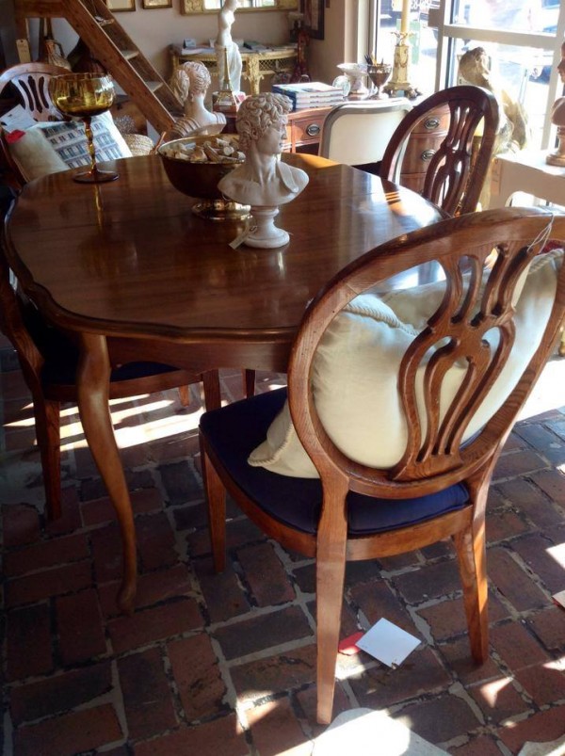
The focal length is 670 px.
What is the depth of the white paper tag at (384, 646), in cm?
151.8
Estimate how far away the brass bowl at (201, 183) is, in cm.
160.4
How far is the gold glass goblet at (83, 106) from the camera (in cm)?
185.1
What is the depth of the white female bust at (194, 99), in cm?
245.7
